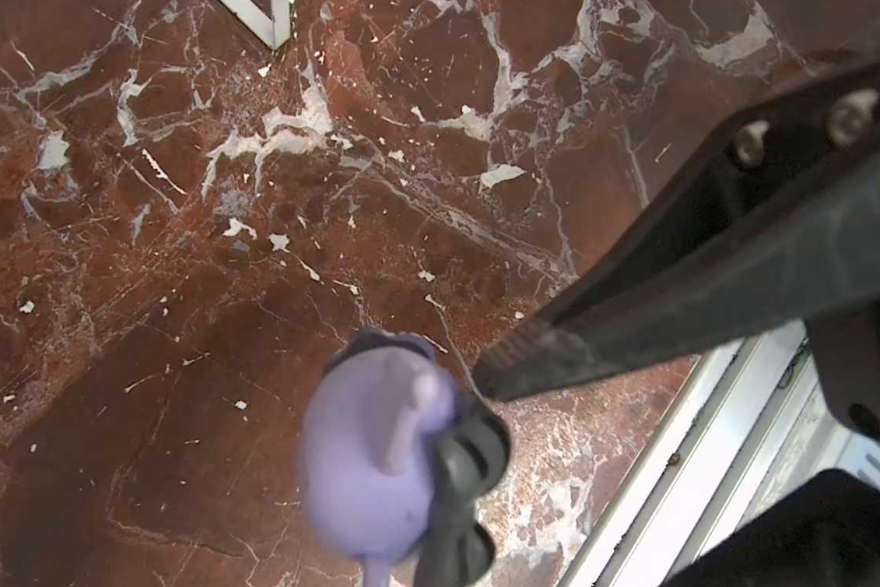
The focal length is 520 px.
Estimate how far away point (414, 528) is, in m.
0.083
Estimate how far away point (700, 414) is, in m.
0.298
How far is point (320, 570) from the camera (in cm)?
25.6
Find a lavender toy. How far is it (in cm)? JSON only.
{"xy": [404, 449], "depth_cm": 7.9}
